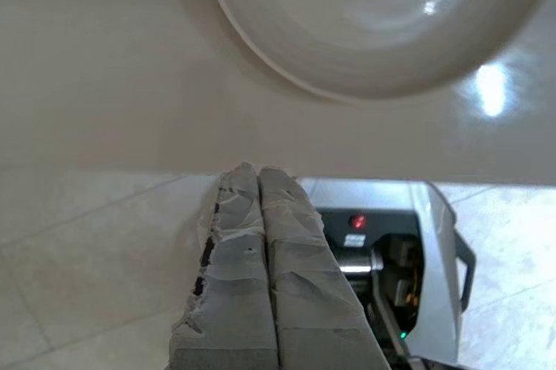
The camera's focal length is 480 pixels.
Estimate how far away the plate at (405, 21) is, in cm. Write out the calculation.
True span: about 16.4 cm
Opposite edges: (229, 21), (527, 21)
Span in the image = 527 - 229 = 298 px
Depth = focal length * true span / span in the image = 480 * 16.4 / 298 = 26.4 cm
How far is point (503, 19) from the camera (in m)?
0.27
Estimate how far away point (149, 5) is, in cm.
27.2
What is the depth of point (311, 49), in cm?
28.2
